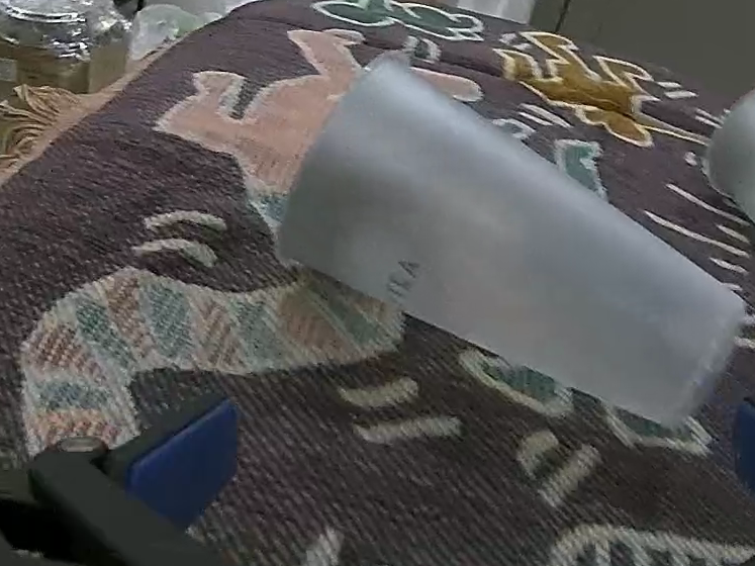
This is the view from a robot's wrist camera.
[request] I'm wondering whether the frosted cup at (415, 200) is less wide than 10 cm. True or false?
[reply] True.
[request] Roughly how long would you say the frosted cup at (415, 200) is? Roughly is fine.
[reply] I'd put the frosted cup at (415, 200) at 15 cm.
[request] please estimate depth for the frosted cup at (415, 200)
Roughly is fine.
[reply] Estimated at 23 cm.
